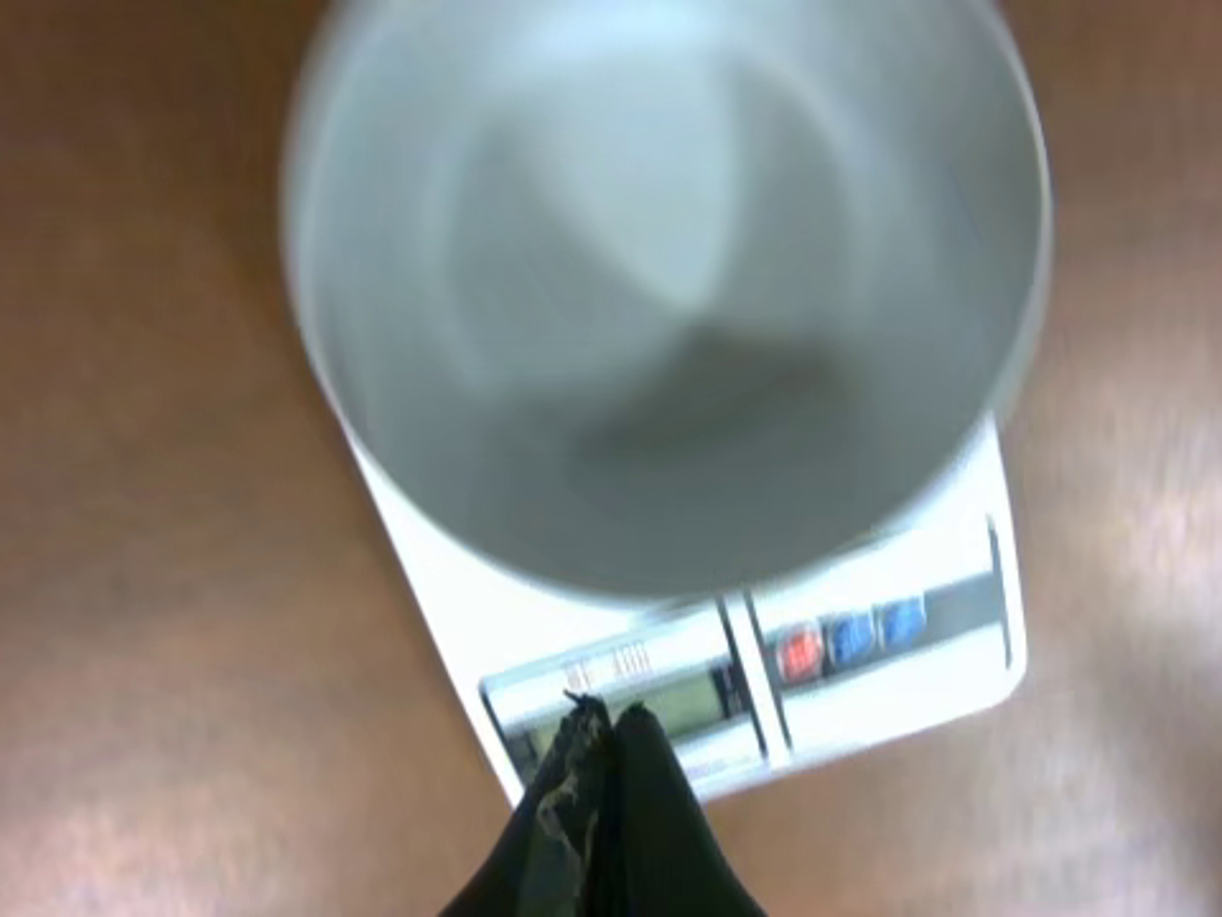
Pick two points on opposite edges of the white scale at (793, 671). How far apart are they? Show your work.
True size ≈ 16.0 cm
Opposite edges: (427, 625), (1020, 603)
Apparent size = sqrt((1020 - 427)^2 + (625 - 603)^2) = 593 px
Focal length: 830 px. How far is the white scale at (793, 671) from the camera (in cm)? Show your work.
Depth = focal length * true size / apparent size = 830 * 16.0 / 593 = 22.4 cm
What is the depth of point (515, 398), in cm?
17.6
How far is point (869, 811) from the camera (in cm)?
26.2
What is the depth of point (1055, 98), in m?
0.212
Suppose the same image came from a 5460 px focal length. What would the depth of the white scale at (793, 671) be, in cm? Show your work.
Depth = focal length * true size / apparent size = 5460 * 16.0 / 593 = 147.3 cm
